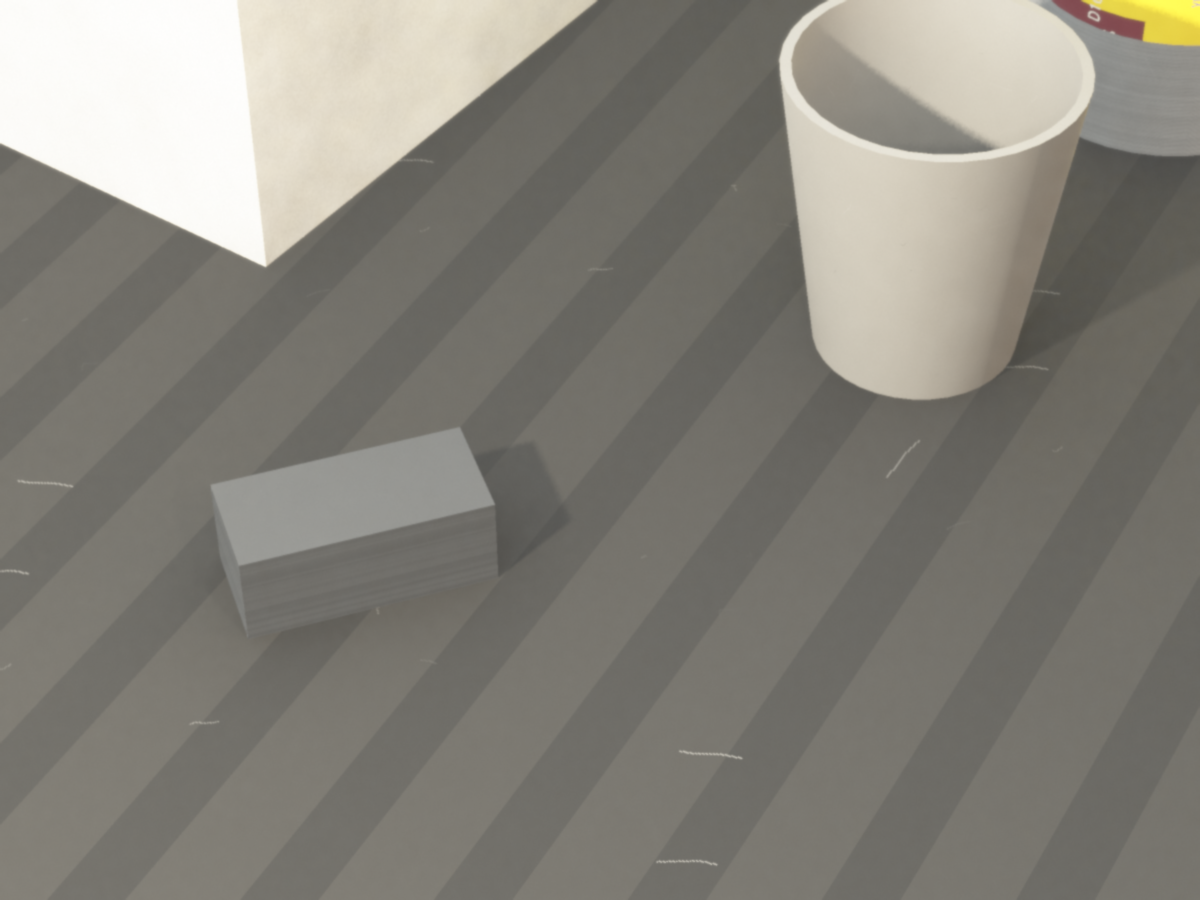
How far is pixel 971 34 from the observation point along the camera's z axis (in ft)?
2.553

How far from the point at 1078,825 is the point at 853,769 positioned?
5.4 centimetres

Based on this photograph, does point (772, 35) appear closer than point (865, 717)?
No

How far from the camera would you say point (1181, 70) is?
84.4 cm

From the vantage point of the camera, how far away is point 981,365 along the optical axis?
30.75 inches

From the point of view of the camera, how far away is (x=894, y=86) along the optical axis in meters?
0.789

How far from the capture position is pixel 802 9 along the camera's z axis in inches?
36.36

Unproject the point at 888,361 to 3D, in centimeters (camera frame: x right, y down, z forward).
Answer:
(7.8, -2.4, 77.6)

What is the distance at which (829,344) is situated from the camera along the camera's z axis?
0.788m

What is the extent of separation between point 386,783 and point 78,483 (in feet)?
0.447

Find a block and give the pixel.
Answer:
(355,532)

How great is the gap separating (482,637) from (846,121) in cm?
18.1

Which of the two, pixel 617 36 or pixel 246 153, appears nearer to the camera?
pixel 246 153

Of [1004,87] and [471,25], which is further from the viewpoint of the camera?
[471,25]

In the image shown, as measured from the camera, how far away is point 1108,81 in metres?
0.854

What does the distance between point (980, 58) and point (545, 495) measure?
0.168 metres

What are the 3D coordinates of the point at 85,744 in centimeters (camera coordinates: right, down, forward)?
(-12.4, 7.1, 69.6)

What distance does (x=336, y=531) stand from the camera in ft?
2.336
